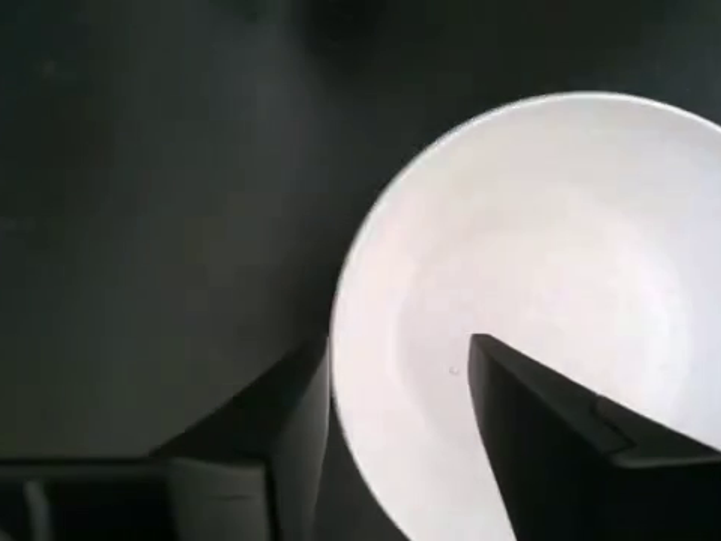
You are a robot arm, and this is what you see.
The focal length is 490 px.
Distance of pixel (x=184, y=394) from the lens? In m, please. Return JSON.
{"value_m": 0.259}
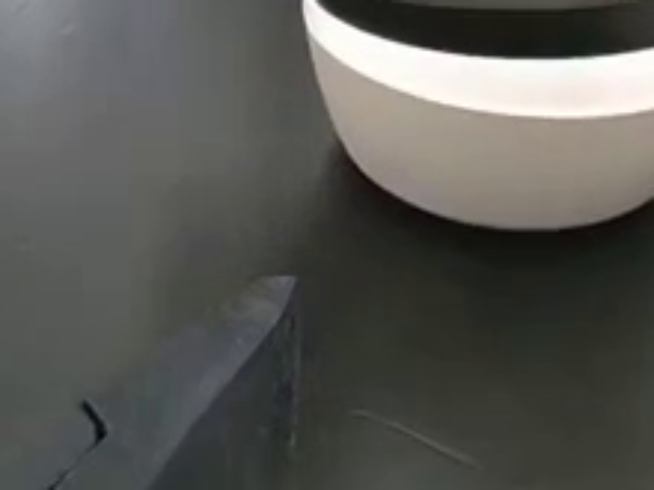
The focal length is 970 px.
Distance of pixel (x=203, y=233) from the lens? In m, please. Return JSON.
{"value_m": 0.348}
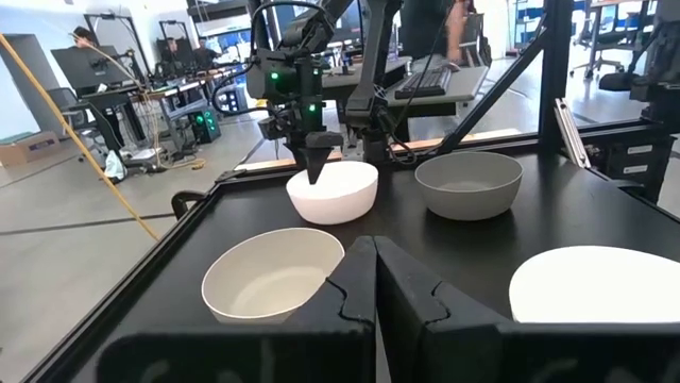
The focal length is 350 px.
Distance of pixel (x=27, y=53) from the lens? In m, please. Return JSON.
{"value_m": 4.359}
